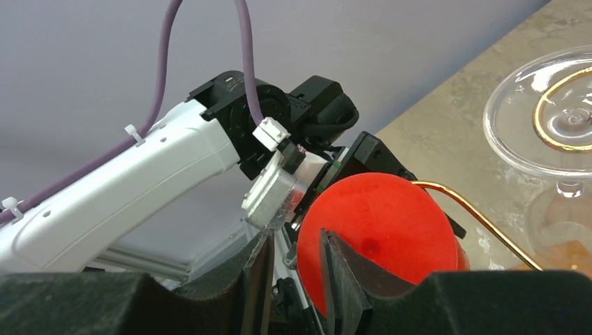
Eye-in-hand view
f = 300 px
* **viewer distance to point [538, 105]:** 0.14 metres
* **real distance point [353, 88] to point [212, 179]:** 0.33 metres
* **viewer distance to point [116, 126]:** 0.48 metres
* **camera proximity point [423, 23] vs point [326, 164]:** Point [326, 164]
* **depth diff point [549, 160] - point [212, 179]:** -0.48 metres
